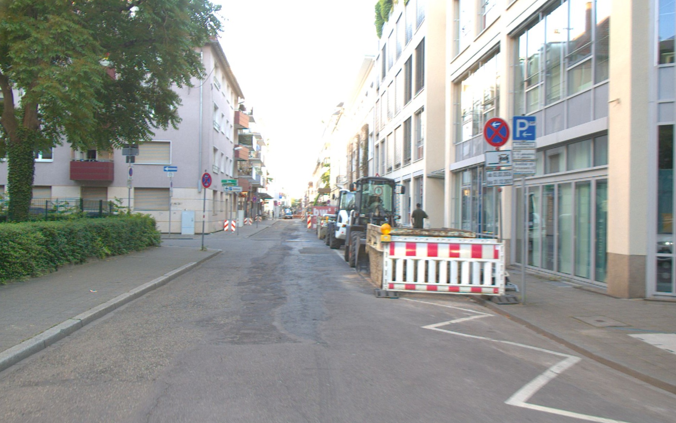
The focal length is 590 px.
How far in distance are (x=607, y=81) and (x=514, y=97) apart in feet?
17.2

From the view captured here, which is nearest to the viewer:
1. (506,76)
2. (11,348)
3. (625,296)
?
(11,348)

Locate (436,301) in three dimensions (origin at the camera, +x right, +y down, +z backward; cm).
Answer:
(169, 148, -1025)

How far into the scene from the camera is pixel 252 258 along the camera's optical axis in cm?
1906

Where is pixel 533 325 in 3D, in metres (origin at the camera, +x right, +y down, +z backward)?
(2.80, 1.55, -8.48)

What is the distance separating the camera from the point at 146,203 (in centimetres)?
3708

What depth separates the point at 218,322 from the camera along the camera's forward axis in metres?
8.05

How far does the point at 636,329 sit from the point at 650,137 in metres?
4.40

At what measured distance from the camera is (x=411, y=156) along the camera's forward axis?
3135 cm

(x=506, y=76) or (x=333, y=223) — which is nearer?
(x=506, y=76)

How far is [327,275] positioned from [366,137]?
37.3 m

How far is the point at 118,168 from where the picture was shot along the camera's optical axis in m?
36.7

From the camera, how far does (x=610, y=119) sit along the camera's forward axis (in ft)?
37.5

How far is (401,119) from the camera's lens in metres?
34.4

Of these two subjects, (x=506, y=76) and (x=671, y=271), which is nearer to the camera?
(x=671, y=271)

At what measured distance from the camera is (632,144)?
1073cm

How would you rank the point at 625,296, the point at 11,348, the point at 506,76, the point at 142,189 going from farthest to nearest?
the point at 142,189 → the point at 506,76 → the point at 625,296 → the point at 11,348

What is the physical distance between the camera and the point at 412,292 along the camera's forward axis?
11205 millimetres

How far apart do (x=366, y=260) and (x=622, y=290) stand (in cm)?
662

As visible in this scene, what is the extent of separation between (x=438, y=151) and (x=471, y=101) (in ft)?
22.0

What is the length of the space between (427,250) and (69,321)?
6111 mm

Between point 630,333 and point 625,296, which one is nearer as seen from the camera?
point 630,333

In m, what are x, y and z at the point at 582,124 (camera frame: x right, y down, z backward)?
(5.22, -1.78, -12.61)
